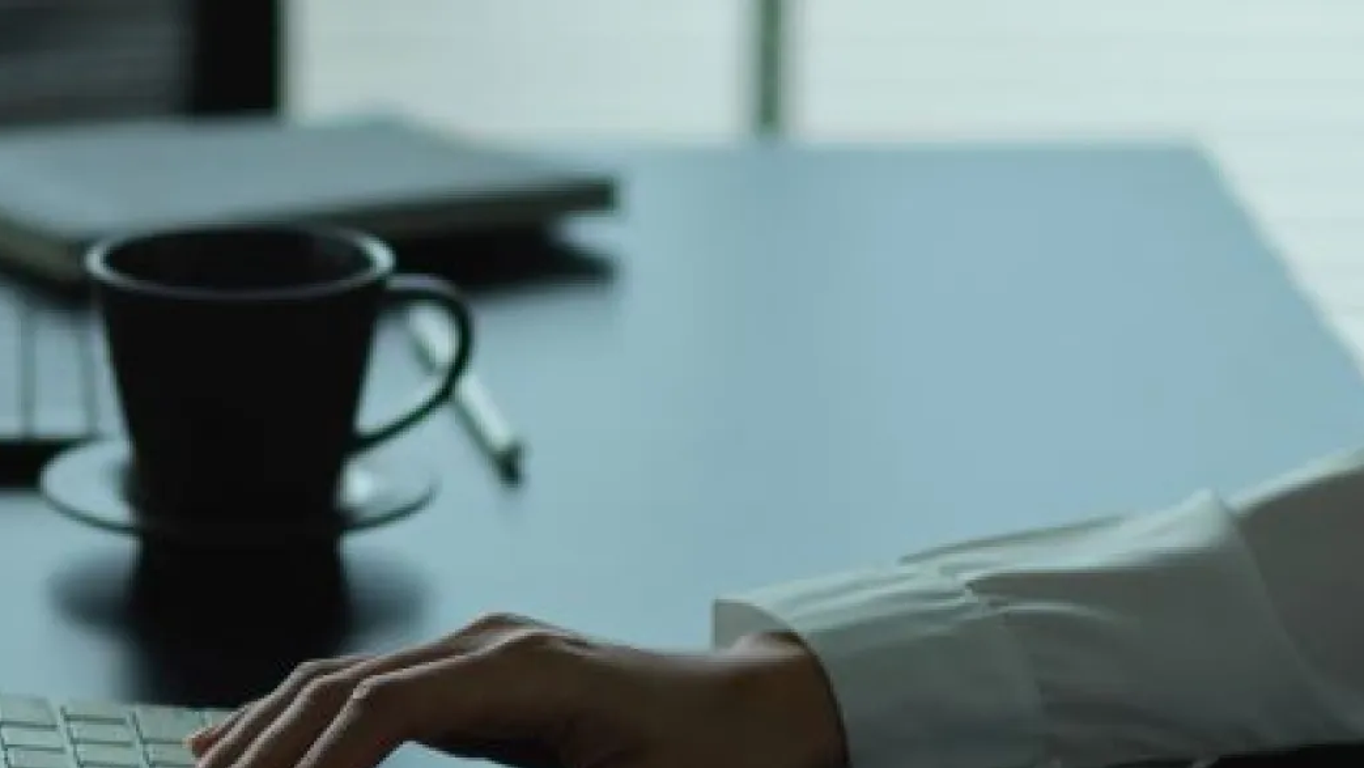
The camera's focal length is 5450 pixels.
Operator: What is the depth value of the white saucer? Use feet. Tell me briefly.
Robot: 5.6 feet or so.
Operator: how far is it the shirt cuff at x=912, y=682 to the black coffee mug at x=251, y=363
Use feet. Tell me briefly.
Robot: Approximately 0.8 feet.
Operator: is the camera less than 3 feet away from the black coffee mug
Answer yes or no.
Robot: no
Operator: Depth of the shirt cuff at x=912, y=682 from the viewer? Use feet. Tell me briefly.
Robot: I'd say 4.9 feet.
